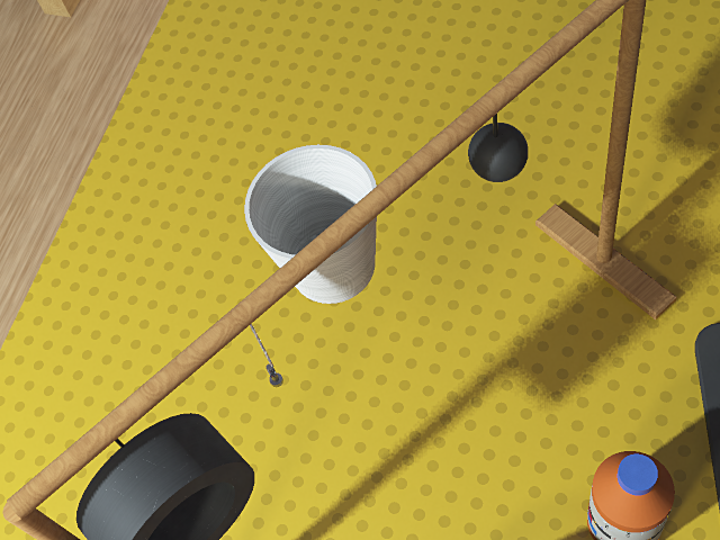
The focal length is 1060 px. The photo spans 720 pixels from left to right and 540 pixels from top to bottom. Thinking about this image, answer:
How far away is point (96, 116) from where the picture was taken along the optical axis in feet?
7.694

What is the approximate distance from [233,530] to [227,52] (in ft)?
1.968

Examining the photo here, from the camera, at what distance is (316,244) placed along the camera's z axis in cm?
67.0

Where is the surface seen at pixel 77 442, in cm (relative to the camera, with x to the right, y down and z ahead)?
(-16.9, 10.3, 62.9)

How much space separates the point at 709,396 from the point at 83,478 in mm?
617

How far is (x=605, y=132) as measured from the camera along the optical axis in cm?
117.7

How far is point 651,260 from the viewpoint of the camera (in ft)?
3.592

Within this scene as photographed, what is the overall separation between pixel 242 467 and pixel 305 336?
424 mm

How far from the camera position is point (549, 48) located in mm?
718

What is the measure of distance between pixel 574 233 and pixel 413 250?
0.168 meters

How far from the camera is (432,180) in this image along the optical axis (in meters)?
1.179

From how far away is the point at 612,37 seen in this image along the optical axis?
1238mm

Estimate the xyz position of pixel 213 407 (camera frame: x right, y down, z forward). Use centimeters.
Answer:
(-15.1, 14.2, 108.4)

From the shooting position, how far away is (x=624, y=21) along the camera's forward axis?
2.554 feet

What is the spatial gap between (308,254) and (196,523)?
0.209 metres

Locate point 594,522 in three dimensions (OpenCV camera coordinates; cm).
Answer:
(20.3, 21.9, 92.8)

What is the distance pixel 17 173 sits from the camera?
229.9 centimetres
